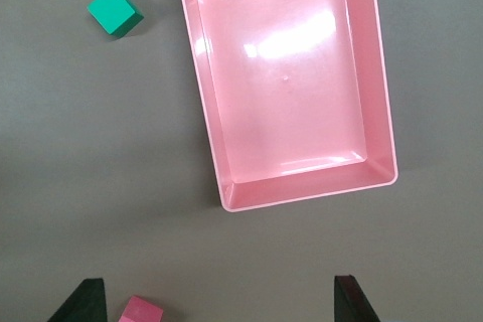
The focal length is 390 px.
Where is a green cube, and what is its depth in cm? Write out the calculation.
Pixel: (113, 8)
Opposite edges: (101, 25), (128, 0)
Size in the image = √((128 - 101)² + (25 - 0)²) = 37 px
Actual size ≈ 5.2 cm
Distance = focal length × actual size / size in the image = 390 × 5.2 / 37 = 54.8 cm
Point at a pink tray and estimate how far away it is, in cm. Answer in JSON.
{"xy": [285, 23], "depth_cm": 58.4}
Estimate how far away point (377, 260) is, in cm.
65.1
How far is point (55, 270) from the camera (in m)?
0.66
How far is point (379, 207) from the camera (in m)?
0.64
